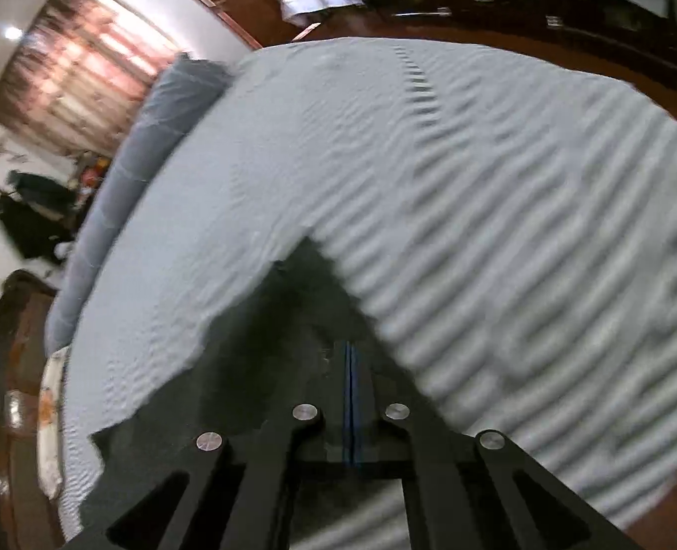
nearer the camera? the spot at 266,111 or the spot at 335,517 The spot at 335,517.
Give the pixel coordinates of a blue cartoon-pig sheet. I can't see the blue cartoon-pig sheet here.
